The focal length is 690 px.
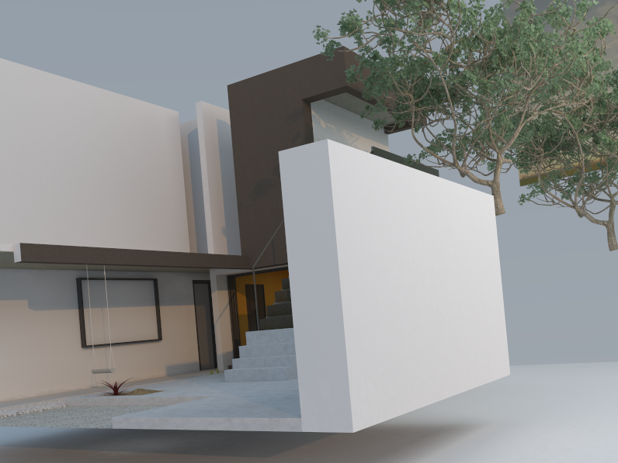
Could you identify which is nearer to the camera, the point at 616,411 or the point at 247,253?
the point at 616,411

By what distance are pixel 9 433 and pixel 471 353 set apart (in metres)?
8.92

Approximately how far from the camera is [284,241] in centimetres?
1330

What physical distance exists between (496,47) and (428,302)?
5.45 meters

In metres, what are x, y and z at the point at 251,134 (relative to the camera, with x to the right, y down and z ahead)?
(-1.13, -1.91, 13.89)

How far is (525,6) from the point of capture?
9.89 m

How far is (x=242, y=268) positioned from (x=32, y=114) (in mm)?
4700

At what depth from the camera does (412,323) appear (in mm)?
6503

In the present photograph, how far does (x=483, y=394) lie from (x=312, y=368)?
7409 millimetres

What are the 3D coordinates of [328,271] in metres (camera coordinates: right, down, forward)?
(0.16, 0.33, 5.52)

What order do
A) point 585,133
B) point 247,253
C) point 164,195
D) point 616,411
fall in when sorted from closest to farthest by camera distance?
point 616,411 → point 247,253 → point 164,195 → point 585,133

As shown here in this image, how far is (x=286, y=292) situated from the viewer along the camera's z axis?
11440mm

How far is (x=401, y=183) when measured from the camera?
670cm

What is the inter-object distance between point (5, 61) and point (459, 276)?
29.1ft

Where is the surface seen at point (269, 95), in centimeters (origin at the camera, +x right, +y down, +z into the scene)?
(-78, -262, 1371)

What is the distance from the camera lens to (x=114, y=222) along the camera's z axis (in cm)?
1355

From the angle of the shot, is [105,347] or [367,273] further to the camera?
[105,347]

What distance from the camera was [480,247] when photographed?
8.46m

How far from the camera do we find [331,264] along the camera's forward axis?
18.1ft

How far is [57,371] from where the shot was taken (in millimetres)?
11870

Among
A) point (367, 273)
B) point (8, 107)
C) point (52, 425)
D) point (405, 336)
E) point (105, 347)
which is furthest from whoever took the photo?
point (105, 347)

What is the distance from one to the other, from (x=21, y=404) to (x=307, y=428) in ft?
20.7

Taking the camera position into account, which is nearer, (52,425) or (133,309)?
(52,425)
